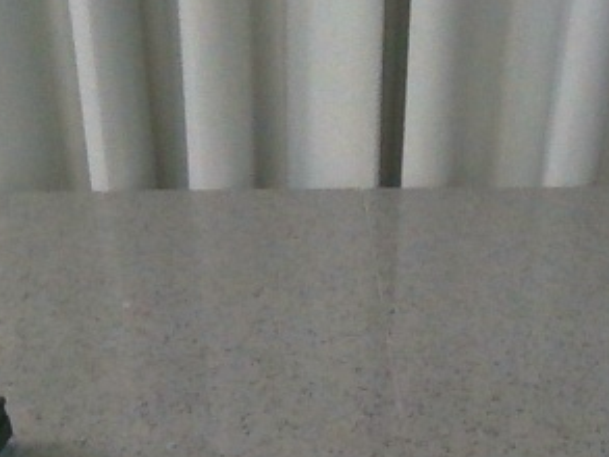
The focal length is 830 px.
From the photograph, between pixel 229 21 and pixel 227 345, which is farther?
pixel 229 21

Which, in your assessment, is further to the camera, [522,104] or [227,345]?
[522,104]

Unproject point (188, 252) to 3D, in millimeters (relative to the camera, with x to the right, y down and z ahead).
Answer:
(-80, 17, 566)

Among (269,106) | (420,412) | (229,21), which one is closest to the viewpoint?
(420,412)

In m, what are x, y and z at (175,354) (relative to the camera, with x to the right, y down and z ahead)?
(-0.071, 0.069, 0.447)

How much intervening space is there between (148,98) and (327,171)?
0.522 ft

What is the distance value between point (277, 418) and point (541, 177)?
0.414 meters

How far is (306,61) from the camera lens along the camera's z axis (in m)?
0.676

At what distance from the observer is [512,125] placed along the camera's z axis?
2.335ft

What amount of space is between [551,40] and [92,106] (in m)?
0.367

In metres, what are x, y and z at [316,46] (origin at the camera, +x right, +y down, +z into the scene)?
(0.009, -0.140, 0.668)

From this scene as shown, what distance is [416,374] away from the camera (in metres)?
0.432

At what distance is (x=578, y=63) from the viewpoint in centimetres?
67.3

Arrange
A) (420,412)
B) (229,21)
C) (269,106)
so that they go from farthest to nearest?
(269,106) > (229,21) > (420,412)

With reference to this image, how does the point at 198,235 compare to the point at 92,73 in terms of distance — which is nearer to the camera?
the point at 198,235

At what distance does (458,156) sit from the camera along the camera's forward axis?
0.707 meters

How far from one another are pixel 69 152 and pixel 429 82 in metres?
0.309

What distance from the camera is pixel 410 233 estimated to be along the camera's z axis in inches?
23.44

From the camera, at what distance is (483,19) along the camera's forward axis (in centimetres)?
66.8

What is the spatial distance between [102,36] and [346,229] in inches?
9.50

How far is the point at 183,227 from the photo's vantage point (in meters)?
0.601

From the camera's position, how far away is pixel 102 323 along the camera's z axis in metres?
0.478

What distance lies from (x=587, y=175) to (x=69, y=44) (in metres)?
0.441
